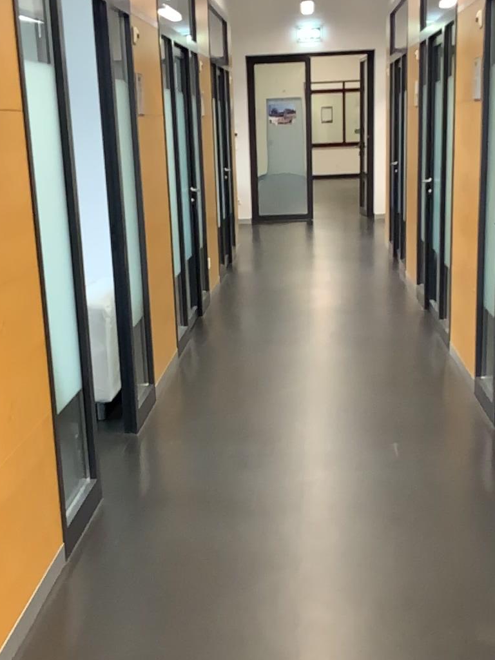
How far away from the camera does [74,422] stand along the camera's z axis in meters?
4.27

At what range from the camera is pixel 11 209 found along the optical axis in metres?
3.09

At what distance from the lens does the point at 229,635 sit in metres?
3.09

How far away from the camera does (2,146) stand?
300 cm

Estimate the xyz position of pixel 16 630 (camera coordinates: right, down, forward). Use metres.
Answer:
(-0.70, 0.91, 3.07)

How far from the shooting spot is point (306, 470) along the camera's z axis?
14.9ft

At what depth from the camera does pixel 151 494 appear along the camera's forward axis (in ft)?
14.2

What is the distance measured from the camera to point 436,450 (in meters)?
4.72

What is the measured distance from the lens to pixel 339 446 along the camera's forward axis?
4833 millimetres

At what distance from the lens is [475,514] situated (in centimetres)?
395
